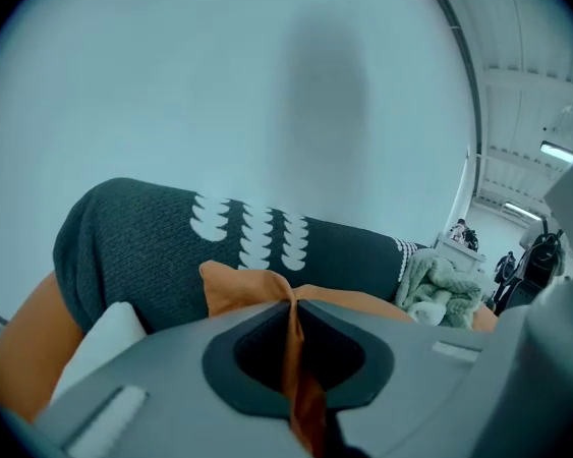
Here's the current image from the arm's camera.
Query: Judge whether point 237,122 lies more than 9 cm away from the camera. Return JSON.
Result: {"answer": true}
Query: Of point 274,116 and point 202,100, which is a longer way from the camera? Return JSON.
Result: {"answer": "point 274,116"}
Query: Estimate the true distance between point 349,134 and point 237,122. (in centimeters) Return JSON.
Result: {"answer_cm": 23.7}
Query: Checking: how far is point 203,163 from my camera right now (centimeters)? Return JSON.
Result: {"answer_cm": 20.2}
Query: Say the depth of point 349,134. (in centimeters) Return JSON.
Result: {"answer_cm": 29.2}
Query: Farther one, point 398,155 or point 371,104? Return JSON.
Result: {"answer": "point 398,155"}
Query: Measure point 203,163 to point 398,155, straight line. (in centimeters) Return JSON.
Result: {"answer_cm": 53.5}
